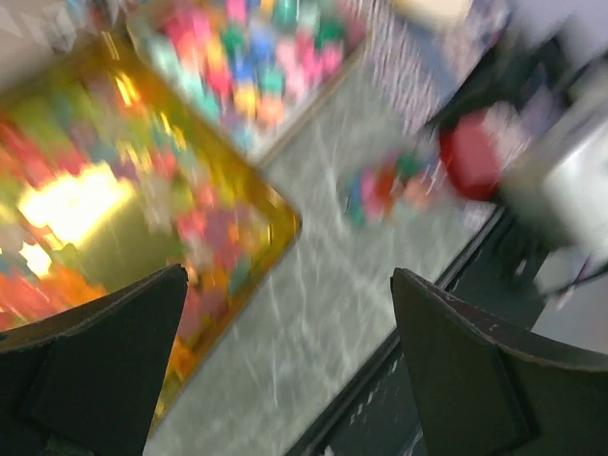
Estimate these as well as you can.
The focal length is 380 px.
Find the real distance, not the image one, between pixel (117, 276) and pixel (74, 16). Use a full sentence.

Measured point to point, pixel (117, 276) and pixel (74, 16) are 18.1cm apart.

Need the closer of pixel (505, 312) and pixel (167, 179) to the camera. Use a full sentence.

In this photo, of pixel (505, 312) and pixel (167, 179), the one closer to the camera is pixel (167, 179).

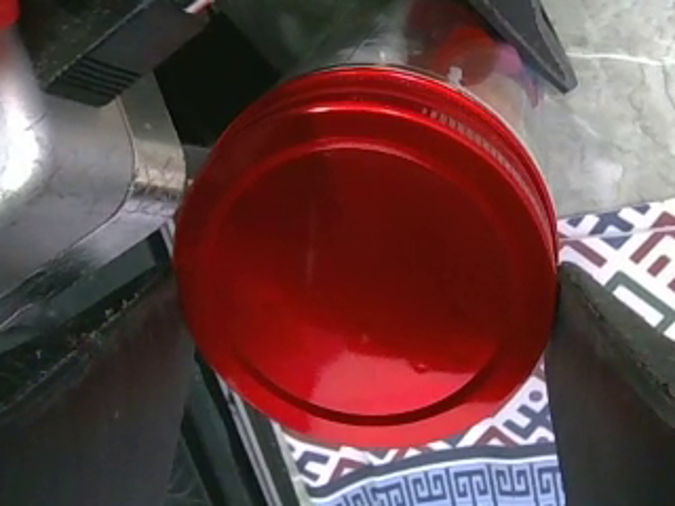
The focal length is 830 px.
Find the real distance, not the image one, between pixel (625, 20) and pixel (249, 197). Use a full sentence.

Measured point to point, pixel (625, 20) and pixel (249, 197) are 13.7cm apart.

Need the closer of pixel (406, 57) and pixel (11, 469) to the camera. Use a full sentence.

In this photo, of pixel (406, 57) and pixel (11, 469), the one closer to the camera is pixel (11, 469).

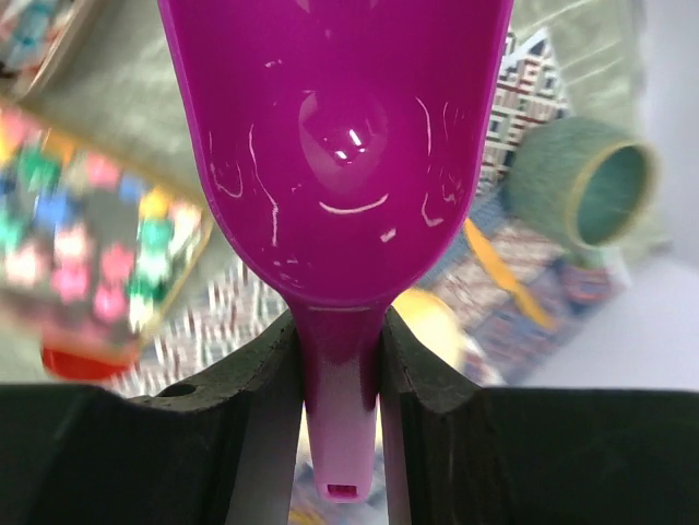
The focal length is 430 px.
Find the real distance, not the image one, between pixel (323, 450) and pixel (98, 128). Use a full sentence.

Measured point to point, pixel (323, 450) and pixel (98, 128) are 24.1cm apart.

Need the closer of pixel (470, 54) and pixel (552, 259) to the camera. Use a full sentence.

In this photo, of pixel (470, 54) and pixel (552, 259), the one closer to the camera is pixel (470, 54).

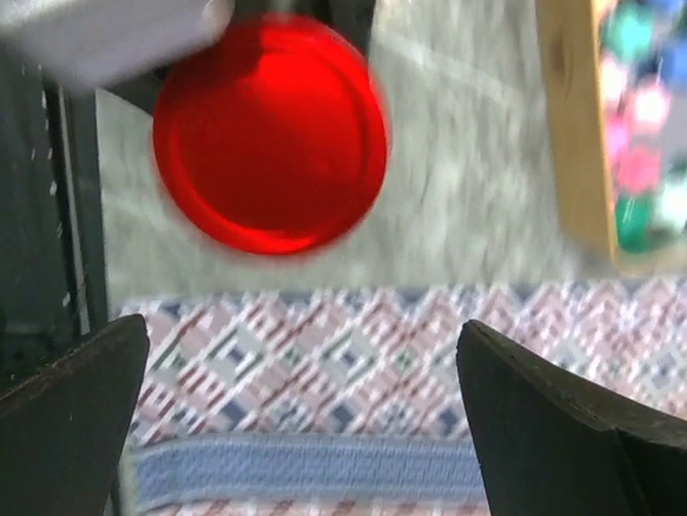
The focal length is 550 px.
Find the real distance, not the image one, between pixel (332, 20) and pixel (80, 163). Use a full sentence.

Measured point to point, pixel (332, 20) and pixel (80, 163) are 16.1cm apart.

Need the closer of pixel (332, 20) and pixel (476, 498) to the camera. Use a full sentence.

In this photo, of pixel (332, 20) and pixel (476, 498), the one closer to the camera is pixel (332, 20).

